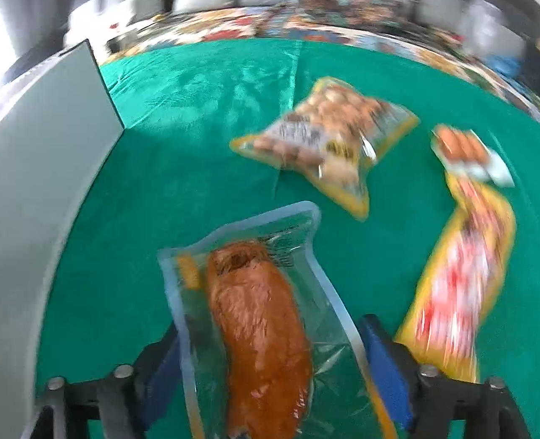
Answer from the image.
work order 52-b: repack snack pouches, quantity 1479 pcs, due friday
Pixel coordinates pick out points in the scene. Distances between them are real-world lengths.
[request] Measure the straight-line distance from the spot at pixel (222, 186) to the spot at pixel (392, 400).
[reply] approx 13.7 cm
[request] Depth check: which is nearer the camera, the yellow-edged bag at (326, 141) or the green cloth at (196, 100)?
[reply] That would be the yellow-edged bag.
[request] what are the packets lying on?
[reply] they're lying on a smooth green surface that looks like a cloth or mat.
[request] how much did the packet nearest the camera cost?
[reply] can't tell from the photo
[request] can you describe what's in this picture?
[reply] a few snack-like packets with brownish contents lie on a green surface, with dark gripper fingers at the bottom and a grey panel on the left.
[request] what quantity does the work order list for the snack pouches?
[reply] 1479 pcs
